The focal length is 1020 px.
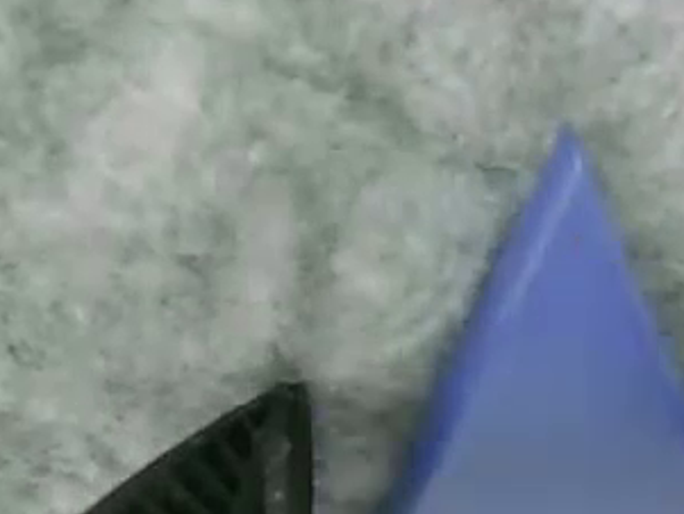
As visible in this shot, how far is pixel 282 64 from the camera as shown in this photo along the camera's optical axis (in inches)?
4.13

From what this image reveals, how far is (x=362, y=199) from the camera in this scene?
4.37 inches

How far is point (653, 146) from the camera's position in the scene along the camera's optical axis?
108 millimetres

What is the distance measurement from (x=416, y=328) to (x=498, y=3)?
0.038 meters

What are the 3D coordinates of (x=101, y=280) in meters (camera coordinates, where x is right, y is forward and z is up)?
(-0.027, 0.115, -0.003)

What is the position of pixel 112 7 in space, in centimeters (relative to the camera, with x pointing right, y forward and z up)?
(-2.3, 10.3, 2.5)

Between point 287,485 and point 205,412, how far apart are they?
0.67 inches

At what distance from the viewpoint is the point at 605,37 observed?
0.340 ft

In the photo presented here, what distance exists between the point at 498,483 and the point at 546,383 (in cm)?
1.4

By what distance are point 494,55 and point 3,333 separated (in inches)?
2.46

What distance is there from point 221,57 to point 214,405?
1.64 inches

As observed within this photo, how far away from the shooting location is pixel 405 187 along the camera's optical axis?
110mm

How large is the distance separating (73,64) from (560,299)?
0.180 feet

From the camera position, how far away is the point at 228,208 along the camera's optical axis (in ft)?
0.365

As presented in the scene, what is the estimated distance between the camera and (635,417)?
4.32 inches

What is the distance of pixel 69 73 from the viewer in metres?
0.105

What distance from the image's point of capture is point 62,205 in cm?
11.1

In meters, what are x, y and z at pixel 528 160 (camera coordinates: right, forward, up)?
(0.020, 0.109, 0.010)
